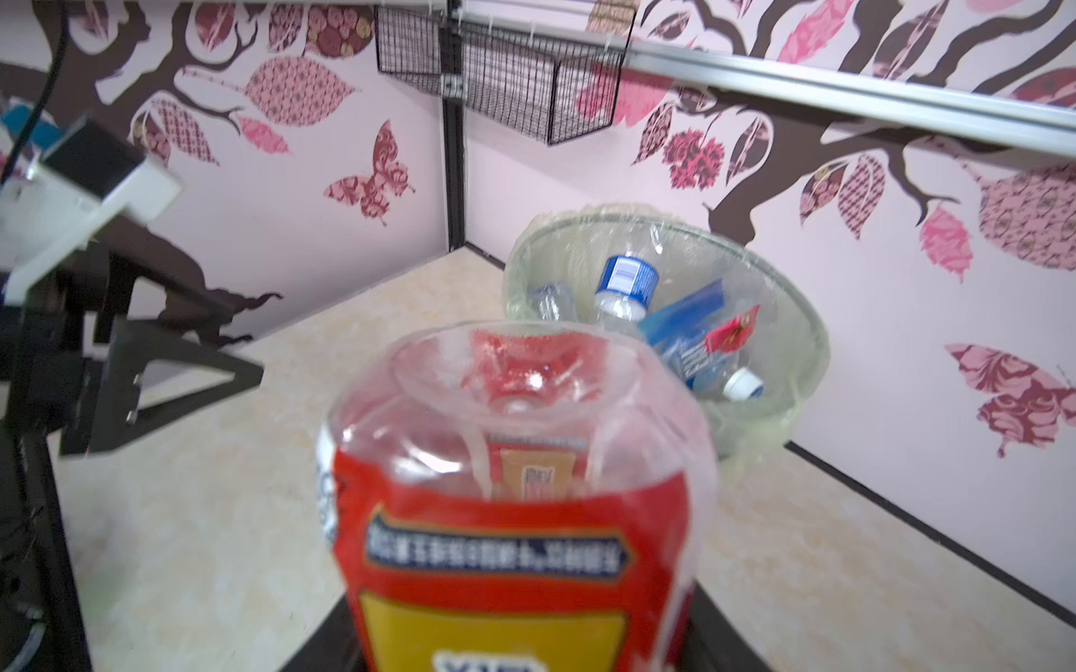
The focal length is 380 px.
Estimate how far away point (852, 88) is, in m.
0.380
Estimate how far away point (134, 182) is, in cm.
20.0
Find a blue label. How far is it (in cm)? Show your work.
Pixel: (629, 276)
Endpoints: (604, 270), (655, 287)
Apparent size = √((655 - 604)² + (287 - 270)²) = 54 px
Physical size ≈ 5.3 cm
Depth = focal length × physical size / apparent size = 380 × 5.3 / 54 = 37.3 cm
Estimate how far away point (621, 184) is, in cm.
62.1
